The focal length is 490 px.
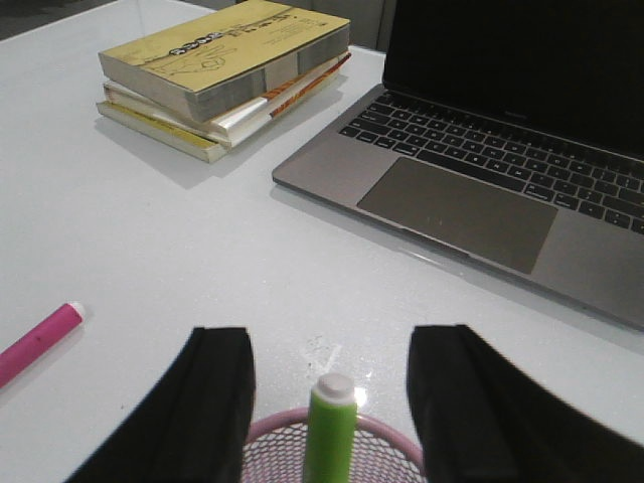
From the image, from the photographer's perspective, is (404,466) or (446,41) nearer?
(404,466)

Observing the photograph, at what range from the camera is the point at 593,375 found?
29.4cm

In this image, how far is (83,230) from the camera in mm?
382

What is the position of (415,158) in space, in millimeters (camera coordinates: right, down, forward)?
(86, -64, 443)

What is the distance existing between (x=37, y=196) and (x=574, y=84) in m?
0.476

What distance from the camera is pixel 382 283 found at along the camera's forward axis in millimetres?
345

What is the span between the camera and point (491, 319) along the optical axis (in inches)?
12.73

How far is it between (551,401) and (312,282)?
0.268 m

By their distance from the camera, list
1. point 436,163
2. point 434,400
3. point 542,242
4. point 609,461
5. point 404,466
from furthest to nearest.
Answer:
point 436,163
point 542,242
point 404,466
point 434,400
point 609,461

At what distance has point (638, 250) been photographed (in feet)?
1.182

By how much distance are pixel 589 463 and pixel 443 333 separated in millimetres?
44

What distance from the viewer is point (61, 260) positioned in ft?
1.176

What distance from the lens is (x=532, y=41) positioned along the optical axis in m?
0.455

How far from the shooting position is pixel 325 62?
1.746 feet

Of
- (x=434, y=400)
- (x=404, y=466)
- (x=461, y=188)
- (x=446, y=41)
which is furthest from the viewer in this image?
(x=446, y=41)

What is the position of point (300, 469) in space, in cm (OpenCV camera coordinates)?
(-0.7, 8.5, 17.7)

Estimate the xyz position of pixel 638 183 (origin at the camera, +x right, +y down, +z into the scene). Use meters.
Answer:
(0.267, -0.039, 0.418)

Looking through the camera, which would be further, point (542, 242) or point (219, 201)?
point (219, 201)

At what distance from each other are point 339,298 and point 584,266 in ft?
0.565

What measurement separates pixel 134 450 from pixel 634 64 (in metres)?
0.488

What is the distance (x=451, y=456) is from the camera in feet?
0.250

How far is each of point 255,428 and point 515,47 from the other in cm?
43.2

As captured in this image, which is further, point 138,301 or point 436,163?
point 436,163
